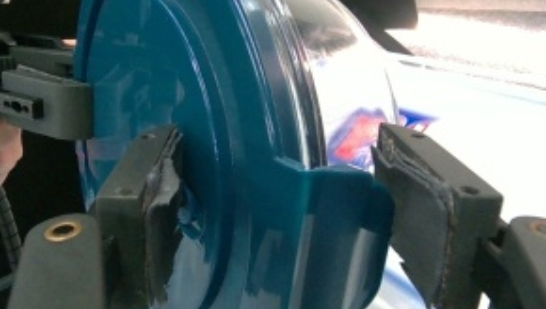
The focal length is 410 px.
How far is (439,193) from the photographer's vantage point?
8.0 centimetres

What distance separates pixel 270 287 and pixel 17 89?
6.67 inches

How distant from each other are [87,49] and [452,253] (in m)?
0.181

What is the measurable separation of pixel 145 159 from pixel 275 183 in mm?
29

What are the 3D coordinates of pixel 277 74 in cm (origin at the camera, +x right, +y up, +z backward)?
(0.1, 1.7, -8.4)

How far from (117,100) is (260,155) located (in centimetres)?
11.4

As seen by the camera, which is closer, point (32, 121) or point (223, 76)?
point (223, 76)

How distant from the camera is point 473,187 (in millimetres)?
77

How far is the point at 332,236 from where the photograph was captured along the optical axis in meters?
0.082

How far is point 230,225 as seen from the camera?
99 millimetres

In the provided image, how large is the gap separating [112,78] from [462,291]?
6.09 inches

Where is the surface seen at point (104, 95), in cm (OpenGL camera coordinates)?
(-7.9, 2.8, -18.5)

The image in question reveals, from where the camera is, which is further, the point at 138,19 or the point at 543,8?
the point at 543,8

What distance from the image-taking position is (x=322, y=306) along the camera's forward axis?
0.279ft

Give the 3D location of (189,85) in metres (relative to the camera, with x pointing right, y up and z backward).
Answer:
(-0.023, 0.019, -0.109)

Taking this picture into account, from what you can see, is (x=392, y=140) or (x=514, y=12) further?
(x=514, y=12)

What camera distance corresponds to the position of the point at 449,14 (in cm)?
177.3

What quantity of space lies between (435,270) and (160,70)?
99 millimetres

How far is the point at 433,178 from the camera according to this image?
0.083 m

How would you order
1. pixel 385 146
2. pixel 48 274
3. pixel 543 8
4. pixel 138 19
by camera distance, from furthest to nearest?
pixel 543 8 > pixel 138 19 > pixel 385 146 > pixel 48 274

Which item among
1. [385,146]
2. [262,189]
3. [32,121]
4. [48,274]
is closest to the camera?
[48,274]

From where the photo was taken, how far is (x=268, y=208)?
0.086 meters

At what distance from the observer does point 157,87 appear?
14.1 centimetres
